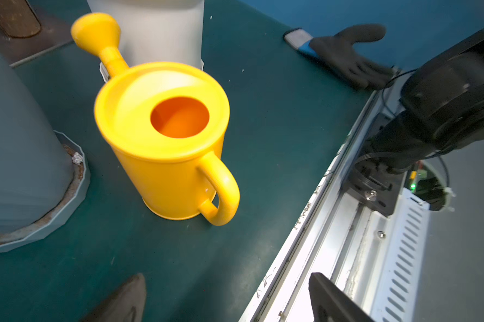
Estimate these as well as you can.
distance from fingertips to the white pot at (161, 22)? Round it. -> About 9 inches.
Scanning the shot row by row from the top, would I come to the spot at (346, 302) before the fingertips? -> No.
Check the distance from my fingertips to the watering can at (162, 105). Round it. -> About 5 inches.
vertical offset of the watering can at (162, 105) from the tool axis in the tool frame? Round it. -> 3 inches up.
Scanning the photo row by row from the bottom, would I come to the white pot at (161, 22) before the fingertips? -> No.
